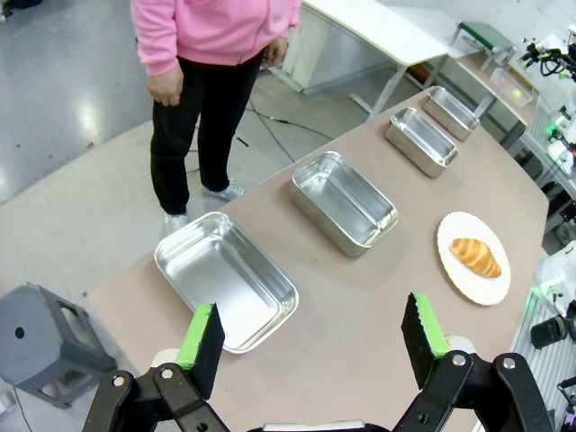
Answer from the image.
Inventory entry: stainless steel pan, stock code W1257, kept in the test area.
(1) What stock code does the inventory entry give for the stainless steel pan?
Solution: The stock code is W1257.
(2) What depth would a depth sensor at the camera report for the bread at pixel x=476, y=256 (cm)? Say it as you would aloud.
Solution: Fifty-nine centimetres.
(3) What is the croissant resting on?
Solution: The croissant is on a white plate.
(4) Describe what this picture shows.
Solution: A robot gripper faces a tan table holding metal containers and a plated croissant, while a person in a pink top stands beside it.
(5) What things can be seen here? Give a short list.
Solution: Metal trays, a croissant, a plate, a table, a stool, a person and a gripper
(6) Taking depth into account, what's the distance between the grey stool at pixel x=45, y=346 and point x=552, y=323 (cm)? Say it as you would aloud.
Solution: One hundred forty-three centimetres.
